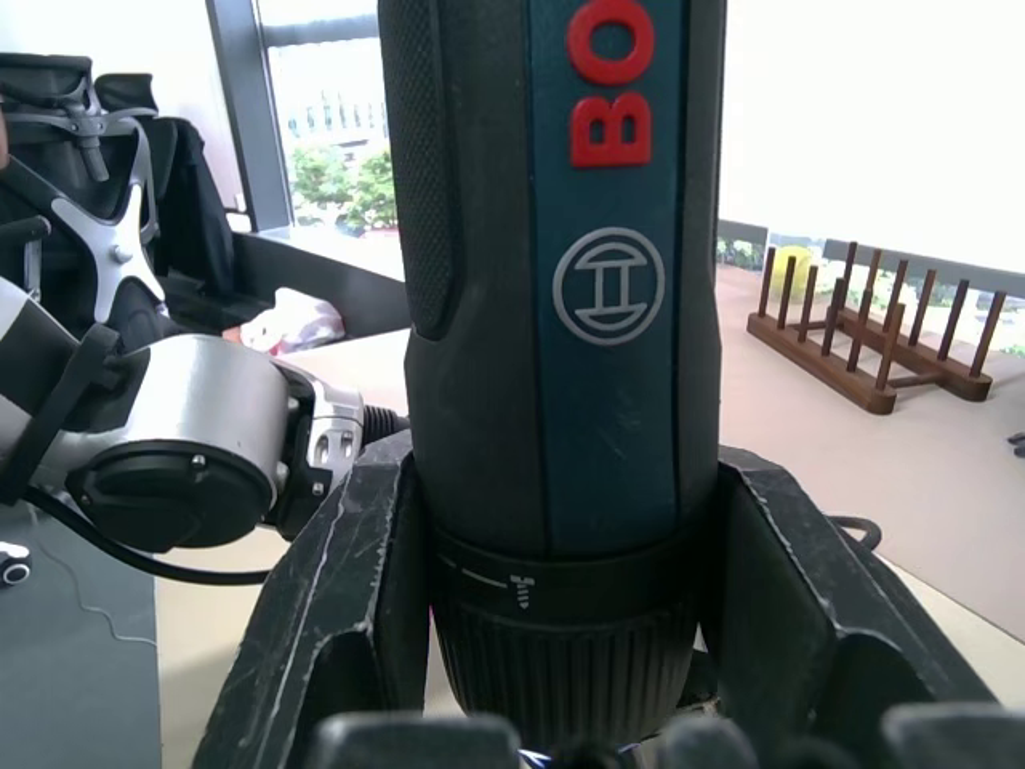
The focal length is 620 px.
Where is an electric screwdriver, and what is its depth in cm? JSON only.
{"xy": [553, 124], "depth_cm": 5.9}
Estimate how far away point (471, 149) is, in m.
0.060
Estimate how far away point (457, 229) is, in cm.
6.3
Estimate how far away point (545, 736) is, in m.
0.083
